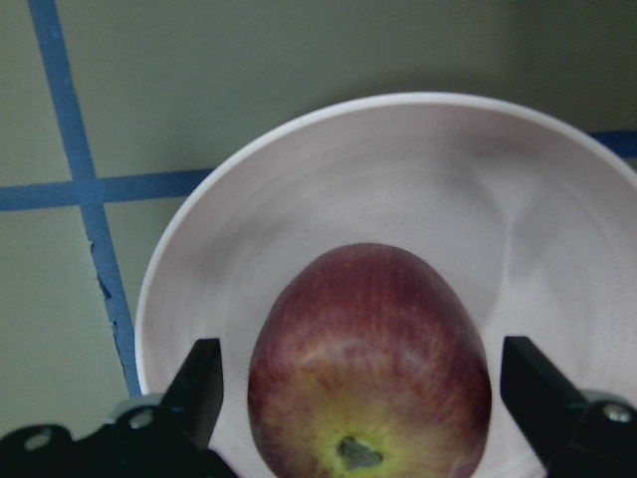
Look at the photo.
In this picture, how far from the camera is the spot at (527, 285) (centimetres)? 18.1
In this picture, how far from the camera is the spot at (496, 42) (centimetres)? 15.8
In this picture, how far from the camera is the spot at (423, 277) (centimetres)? 14.4
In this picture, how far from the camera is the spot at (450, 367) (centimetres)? 12.3
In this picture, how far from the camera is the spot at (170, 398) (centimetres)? 11.0
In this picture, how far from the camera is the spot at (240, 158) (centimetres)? 15.3
